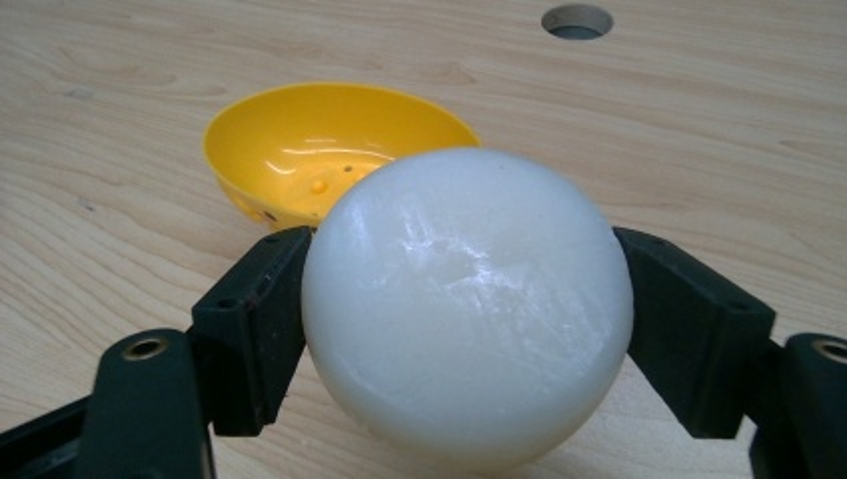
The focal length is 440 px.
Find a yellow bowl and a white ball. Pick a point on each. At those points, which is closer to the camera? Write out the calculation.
Yellow bowl: pixel (320, 150), depth: about 21.4 cm
White ball: pixel (466, 304), depth: about 7.2 cm
Comparison: 7.2 < 21.4
Answer: white ball
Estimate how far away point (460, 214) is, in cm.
7.9
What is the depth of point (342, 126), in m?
0.211
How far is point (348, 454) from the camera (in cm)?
16.1
